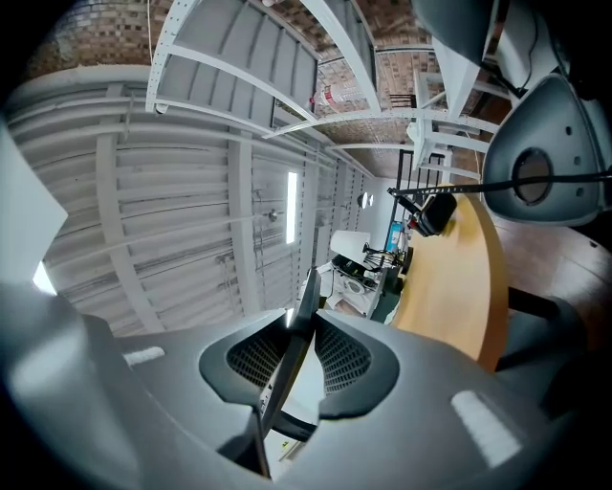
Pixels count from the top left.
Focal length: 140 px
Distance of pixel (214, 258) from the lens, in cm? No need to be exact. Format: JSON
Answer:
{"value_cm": 201}
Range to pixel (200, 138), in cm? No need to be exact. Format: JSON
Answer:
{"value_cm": 136}
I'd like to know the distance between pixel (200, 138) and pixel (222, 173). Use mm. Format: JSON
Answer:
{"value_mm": 568}
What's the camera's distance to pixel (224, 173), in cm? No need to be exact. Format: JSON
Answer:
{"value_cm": 180}
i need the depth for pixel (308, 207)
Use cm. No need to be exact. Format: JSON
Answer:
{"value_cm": 346}
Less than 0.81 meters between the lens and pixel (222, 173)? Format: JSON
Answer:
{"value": false}
